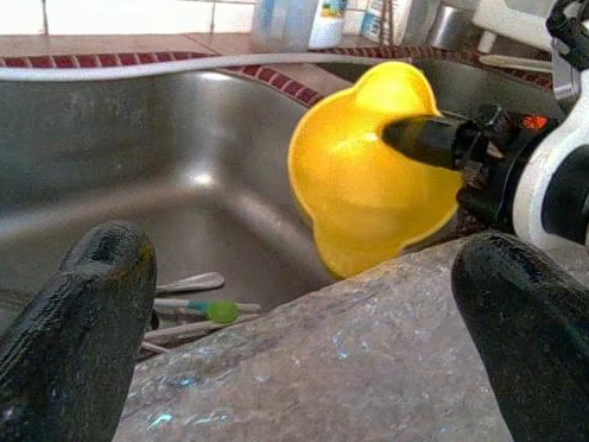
[request] Along the optical axis, what's the offset from the yellow bowl seen at x=360, y=182 to the spot at pixel x=16, y=227, in centimeters?
[reply] 8.3
[request] How far off is the spot at pixel x=556, y=223 from whoever took this picture, in centimeters?
[reply] 23.1
[request] Does the spot at pixel x=568, y=260 or the spot at pixel x=361, y=223 sit farther from the camera?
[reply] spot at pixel x=361, y=223
[request] The spot at pixel x=227, y=387 vs the spot at pixel x=14, y=346: is the first one nearer the camera?
[reply] No
[request] What's the z-distance of the spot at pixel x=54, y=355 from the camera, in centimeters?
[reply] 6.1
[request] How far is the yellow bowl seen at x=360, y=182 to the spot at pixel x=556, y=223, in centimeters?
[reply] 12.7
